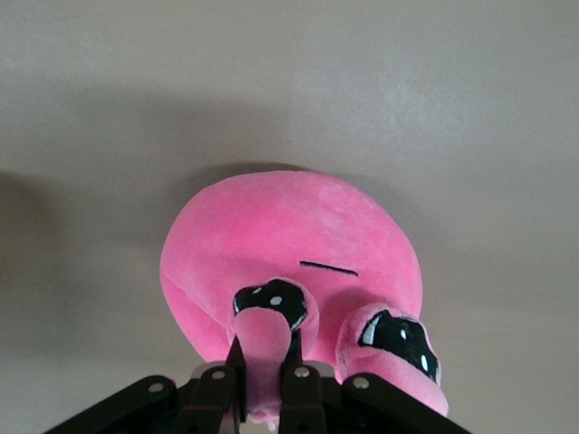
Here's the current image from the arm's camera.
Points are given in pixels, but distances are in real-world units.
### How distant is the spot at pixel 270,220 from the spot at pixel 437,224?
Just about 7.2 inches.

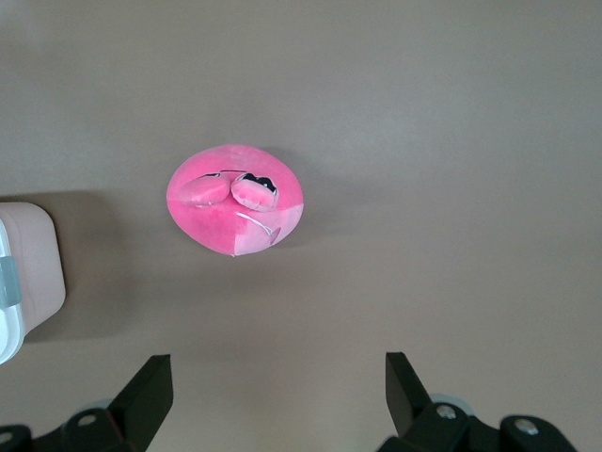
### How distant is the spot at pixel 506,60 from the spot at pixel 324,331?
Just about 20.4 inches.

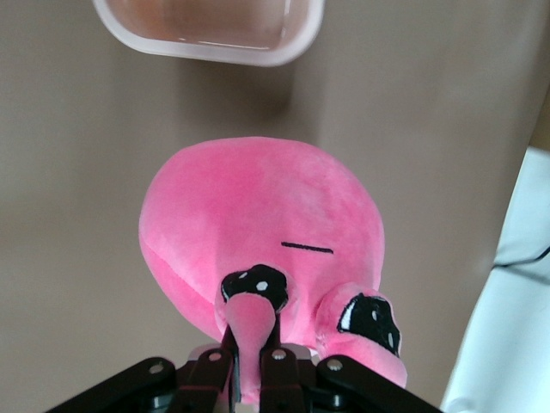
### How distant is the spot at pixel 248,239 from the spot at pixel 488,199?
Just about 20.6 inches.

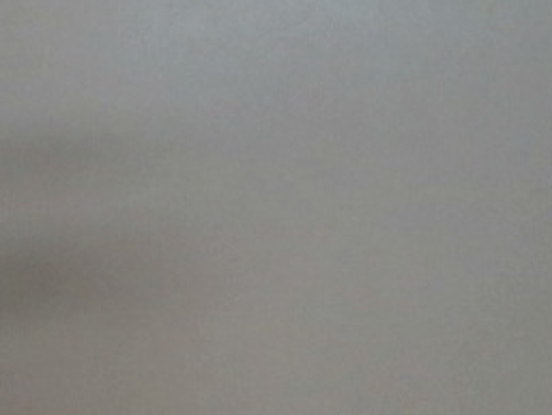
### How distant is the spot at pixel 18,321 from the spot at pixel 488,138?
Just about 14.0 inches.

